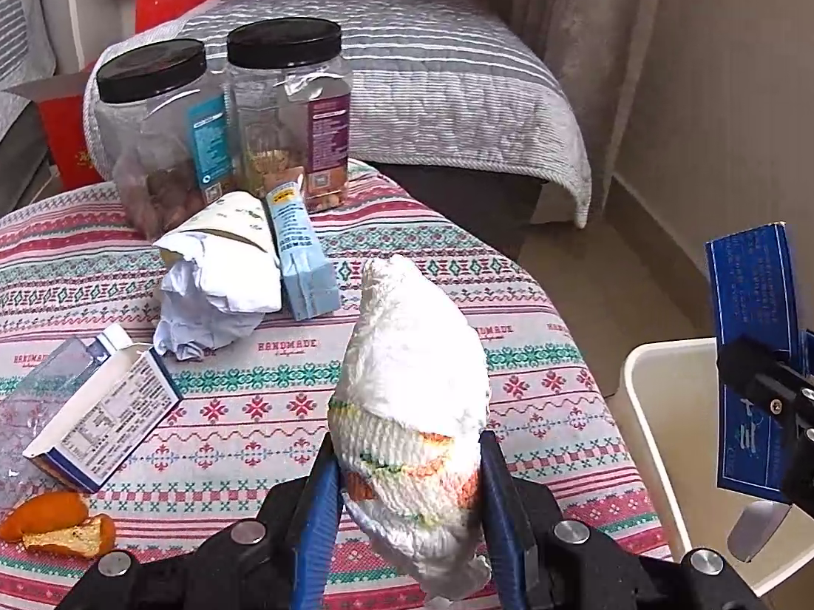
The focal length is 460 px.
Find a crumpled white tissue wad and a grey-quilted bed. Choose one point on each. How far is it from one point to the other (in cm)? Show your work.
Crumpled white tissue wad: at (412, 393), depth ≈ 10.0 cm
Grey-quilted bed: at (420, 68), depth ≈ 41.5 cm
Difference in the image plane ≈ 28.8 cm
Depth difference = 41.5 - 10.0 = 31.5 cm
Straight-line distance = sqrt(difference in the image plane^2 + depth difference^2) = sqrt(28.8^2 + 31.5^2) = 42.7 cm
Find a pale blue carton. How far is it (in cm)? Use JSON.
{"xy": [302, 253], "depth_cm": 28.5}
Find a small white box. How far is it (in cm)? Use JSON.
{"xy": [109, 415], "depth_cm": 21.4}
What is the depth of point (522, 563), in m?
0.071
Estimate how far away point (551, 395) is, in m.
0.302
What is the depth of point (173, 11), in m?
0.538
